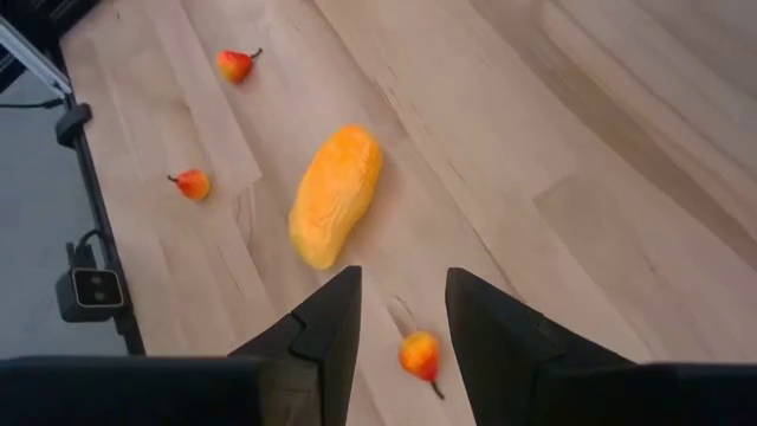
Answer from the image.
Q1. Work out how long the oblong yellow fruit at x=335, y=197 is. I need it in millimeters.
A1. Approximately 112 millimeters

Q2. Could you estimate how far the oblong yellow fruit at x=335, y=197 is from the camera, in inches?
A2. Approximately 11.6 inches

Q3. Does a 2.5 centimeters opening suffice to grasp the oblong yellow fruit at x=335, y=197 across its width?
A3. No

